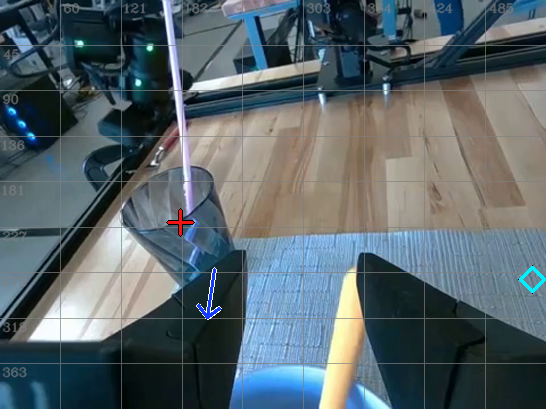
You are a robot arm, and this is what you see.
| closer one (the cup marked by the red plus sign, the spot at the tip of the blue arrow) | the spot at the tip of the blue arrow |
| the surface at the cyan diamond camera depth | 33 cm |
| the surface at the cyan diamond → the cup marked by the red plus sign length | 32 cm |
